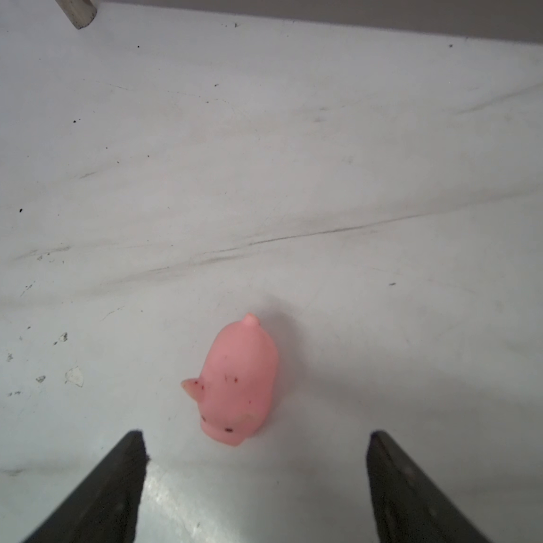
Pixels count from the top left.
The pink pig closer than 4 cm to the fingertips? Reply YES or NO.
YES
